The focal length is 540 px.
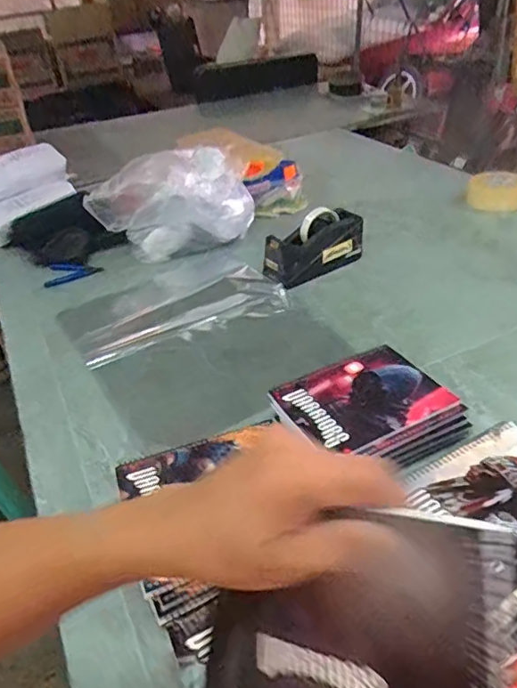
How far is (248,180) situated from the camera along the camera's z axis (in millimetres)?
1364

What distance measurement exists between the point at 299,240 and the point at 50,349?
531 millimetres

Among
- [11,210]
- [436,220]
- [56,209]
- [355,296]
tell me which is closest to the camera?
[355,296]

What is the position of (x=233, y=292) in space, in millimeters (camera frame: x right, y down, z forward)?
(-50, -102, 1061)

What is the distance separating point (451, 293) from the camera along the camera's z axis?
0.977 meters

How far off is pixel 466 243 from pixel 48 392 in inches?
34.70

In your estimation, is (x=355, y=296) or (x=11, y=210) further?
(x=11, y=210)

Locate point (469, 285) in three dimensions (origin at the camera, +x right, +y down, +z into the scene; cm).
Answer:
(38.5, -10.8, 98.9)

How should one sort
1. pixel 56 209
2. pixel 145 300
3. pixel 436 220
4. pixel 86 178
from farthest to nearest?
pixel 86 178 > pixel 56 209 > pixel 436 220 > pixel 145 300

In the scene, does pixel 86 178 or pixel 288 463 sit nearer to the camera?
pixel 288 463

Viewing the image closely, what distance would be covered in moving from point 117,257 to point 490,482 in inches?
37.70

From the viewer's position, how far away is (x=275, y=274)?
42.42 inches

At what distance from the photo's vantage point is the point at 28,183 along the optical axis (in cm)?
156.7

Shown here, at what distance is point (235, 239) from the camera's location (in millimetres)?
1255

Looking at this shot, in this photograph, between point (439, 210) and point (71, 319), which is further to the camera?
point (439, 210)

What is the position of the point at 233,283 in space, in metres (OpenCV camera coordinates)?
(-0.050, -0.123, 1.093)

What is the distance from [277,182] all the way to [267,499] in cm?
130.3

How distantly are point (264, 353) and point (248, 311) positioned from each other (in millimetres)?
146

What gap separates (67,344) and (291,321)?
42.5 cm

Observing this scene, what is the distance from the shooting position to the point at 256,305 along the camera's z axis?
1.034m

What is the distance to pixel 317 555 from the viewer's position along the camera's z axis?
216 millimetres

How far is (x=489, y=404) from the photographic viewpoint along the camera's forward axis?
0.762m

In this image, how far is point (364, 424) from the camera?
0.676 m
